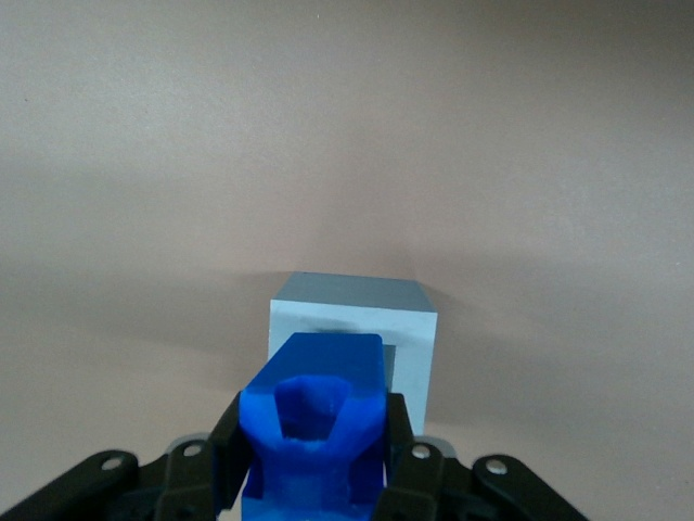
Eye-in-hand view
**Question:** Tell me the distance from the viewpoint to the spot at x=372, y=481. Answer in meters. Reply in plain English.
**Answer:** The camera is separated from the spot at x=372, y=481 by 0.127m.

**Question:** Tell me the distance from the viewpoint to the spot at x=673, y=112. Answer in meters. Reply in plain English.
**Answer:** The camera is separated from the spot at x=673, y=112 by 0.282m.

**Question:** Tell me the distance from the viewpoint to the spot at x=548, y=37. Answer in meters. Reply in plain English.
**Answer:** The camera is separated from the spot at x=548, y=37 by 0.275m.

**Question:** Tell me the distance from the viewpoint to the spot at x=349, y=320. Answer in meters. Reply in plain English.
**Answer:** The camera is separated from the spot at x=349, y=320 by 0.225m.

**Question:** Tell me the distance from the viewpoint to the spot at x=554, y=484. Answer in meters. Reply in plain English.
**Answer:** The camera is separated from the spot at x=554, y=484 by 0.330m.

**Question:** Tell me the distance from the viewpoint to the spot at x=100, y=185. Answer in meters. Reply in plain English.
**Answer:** The camera is separated from the spot at x=100, y=185 by 0.294m.

